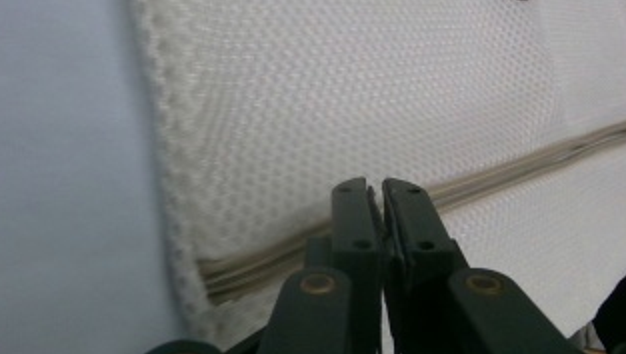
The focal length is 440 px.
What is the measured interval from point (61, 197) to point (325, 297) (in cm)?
7.2

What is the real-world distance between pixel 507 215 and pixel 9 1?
0.665ft

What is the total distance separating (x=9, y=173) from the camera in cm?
9.8

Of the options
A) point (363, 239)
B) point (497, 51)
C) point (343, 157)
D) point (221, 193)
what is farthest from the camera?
point (497, 51)

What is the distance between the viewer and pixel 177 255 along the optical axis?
98 mm

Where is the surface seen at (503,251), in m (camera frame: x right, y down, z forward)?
(0.090, 0.035, 0.201)

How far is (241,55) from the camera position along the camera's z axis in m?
0.136

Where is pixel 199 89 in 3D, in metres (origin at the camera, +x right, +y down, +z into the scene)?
(-0.032, -0.025, 0.125)

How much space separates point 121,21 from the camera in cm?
11.4

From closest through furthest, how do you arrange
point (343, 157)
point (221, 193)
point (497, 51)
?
point (221, 193)
point (343, 157)
point (497, 51)

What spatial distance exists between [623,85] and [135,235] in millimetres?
354

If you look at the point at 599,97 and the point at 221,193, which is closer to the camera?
the point at 221,193

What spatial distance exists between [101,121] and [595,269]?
10.77 inches

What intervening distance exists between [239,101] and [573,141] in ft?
0.730

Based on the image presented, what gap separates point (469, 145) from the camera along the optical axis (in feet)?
0.657

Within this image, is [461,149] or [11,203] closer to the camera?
[11,203]

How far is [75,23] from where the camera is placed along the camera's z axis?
4.25 inches

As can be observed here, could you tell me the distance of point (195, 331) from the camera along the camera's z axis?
98 millimetres

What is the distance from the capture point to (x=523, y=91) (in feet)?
0.760

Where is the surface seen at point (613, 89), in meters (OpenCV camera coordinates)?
(0.216, -0.063, 0.302)

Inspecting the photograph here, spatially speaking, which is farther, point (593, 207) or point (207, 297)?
point (593, 207)

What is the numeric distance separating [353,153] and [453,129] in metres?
0.063

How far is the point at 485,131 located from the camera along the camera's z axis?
0.209 m
